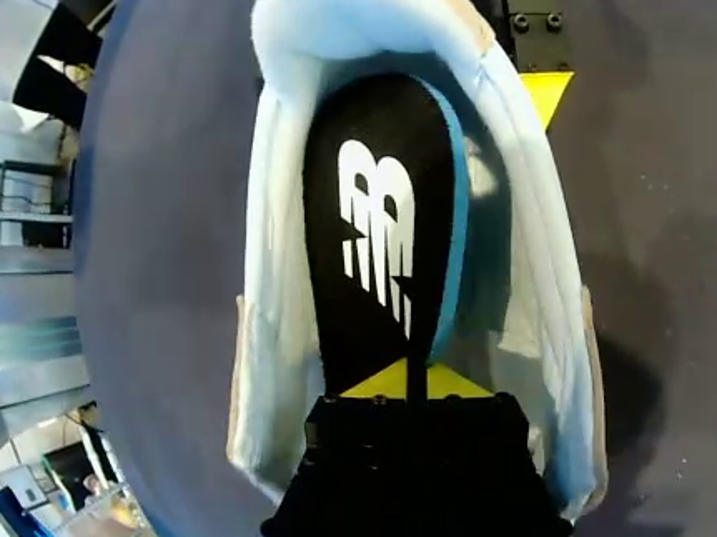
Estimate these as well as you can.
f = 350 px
Query: Give the depth of the black insole at 380,225 relative to the camera. Use inches. Reply in plain English.
Result: The distance between the lens and the black insole at 380,225 is 4.1 inches.
Query: At what distance from the camera does the surface at 218,424 appear (inches)? Reply in plain English.
Result: The range from the camera to the surface at 218,424 is 8.7 inches.
Query: I'd like the distance from the camera to the surface at 165,158. Use inches. Reply in plain English.
Result: From the viewpoint of this photo, the surface at 165,158 is 8.9 inches away.
